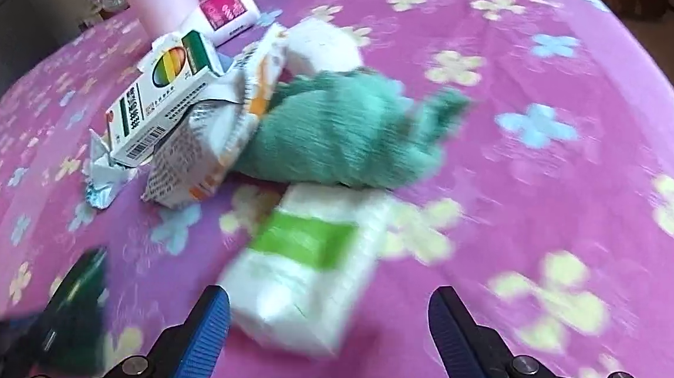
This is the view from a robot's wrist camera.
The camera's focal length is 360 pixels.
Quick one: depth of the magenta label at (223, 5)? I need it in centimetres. approximately 30 centimetres
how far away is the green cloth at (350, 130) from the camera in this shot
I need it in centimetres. approximately 14 centimetres
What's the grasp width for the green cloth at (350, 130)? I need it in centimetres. approximately 5 centimetres
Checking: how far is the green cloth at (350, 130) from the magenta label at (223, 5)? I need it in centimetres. approximately 25 centimetres
